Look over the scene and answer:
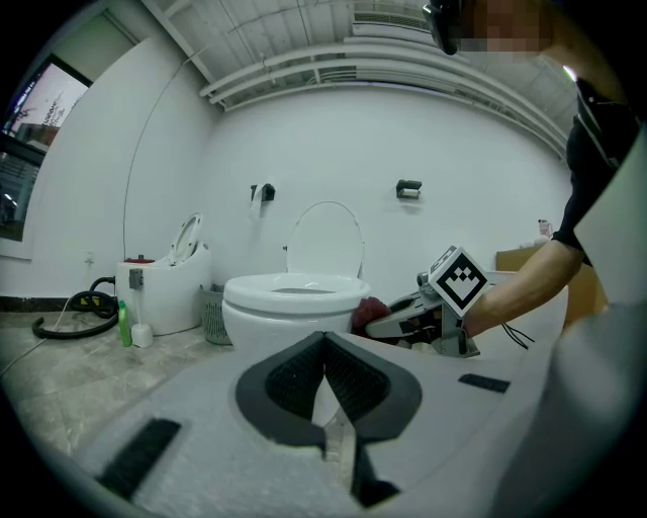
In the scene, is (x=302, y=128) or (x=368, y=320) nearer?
(x=368, y=320)

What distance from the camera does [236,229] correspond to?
1.220m

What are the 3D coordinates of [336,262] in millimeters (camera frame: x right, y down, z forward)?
(58, 23, 678)

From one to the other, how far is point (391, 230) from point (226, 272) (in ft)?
4.493

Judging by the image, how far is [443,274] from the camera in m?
0.164

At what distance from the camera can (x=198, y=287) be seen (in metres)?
0.819

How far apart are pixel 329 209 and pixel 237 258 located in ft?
2.956

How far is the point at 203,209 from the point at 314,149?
49.72 inches

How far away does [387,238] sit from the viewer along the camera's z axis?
101.7 cm

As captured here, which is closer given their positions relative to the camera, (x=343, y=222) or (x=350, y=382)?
(x=350, y=382)

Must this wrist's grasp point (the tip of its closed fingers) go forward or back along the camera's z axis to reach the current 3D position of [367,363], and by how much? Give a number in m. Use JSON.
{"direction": "back", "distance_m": 0.044}

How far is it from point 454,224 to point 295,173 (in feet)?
4.354

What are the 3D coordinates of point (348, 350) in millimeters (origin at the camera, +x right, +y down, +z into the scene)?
(15, 55, 82)

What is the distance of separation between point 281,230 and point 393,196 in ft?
2.906

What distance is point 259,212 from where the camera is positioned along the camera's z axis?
110.4cm

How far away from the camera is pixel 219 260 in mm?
1221

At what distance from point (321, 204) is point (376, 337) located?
70.8 centimetres

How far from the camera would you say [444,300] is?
15.9cm

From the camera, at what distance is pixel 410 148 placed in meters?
1.040

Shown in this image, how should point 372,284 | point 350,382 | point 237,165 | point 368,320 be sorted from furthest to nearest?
point 237,165, point 372,284, point 368,320, point 350,382

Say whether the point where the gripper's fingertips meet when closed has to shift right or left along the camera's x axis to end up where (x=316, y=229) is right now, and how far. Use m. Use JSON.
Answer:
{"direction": "left", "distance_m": 0.039}

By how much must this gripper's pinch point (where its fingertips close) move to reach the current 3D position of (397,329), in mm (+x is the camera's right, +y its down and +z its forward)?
(102, 53, 91)

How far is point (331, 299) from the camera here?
0.723 ft

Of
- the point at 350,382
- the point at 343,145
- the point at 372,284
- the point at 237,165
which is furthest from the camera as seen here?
the point at 237,165

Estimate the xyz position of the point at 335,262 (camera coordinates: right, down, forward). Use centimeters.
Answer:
(5.4, 2.3, 67.9)

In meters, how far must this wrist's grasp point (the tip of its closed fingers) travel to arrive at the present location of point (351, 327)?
0.157

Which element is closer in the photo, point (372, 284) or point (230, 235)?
point (372, 284)
